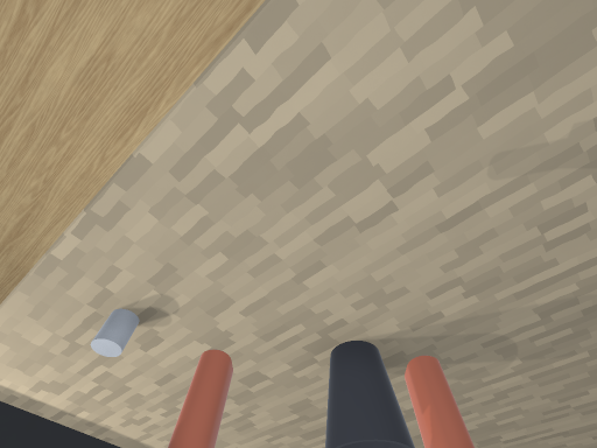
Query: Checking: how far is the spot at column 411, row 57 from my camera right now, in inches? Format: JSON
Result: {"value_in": 6.8}
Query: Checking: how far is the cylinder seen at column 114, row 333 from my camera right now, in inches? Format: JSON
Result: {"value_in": 10.7}
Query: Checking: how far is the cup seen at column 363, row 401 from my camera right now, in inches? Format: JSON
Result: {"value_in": 10.0}
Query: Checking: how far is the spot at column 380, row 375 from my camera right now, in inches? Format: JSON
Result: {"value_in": 11.1}
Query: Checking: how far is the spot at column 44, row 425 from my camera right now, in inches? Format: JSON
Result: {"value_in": 19.0}
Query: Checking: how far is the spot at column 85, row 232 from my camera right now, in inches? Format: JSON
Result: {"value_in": 9.6}
